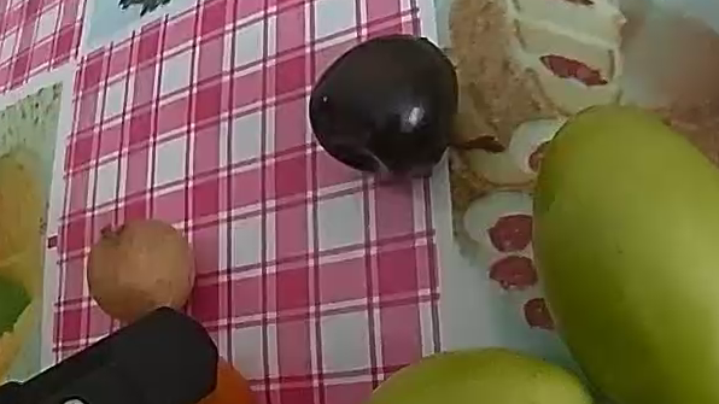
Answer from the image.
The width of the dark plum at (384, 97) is 3 cm.
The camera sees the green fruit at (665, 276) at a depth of 10 cm.
